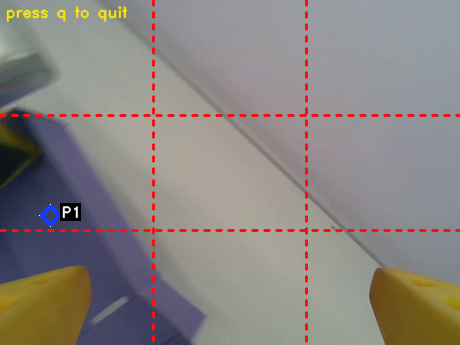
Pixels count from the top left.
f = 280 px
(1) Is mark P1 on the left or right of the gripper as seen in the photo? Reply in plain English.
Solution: Left, that's it.
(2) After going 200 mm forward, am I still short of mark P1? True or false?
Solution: false
